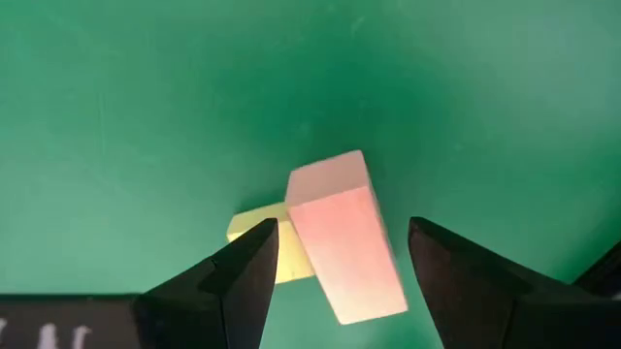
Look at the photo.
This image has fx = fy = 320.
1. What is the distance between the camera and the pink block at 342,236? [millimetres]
105
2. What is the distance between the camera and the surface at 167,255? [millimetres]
157
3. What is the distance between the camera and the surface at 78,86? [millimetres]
117
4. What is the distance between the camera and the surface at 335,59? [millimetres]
106
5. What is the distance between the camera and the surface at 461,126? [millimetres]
114
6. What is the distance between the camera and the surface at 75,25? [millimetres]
107
